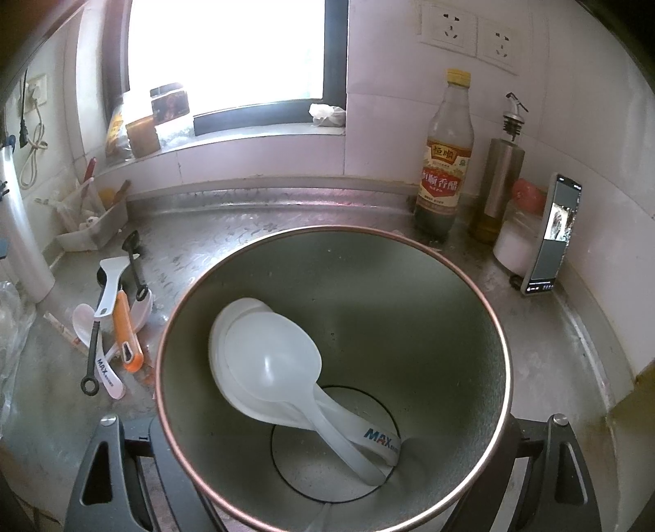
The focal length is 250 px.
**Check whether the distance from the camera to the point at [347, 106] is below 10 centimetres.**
no

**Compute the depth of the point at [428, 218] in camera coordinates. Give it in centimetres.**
33.3 centimetres

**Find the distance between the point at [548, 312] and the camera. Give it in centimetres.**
23.9 centimetres

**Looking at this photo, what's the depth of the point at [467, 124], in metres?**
0.238 metres

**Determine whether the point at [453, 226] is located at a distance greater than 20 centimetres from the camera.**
yes

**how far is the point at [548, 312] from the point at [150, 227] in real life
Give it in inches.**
25.4 inches

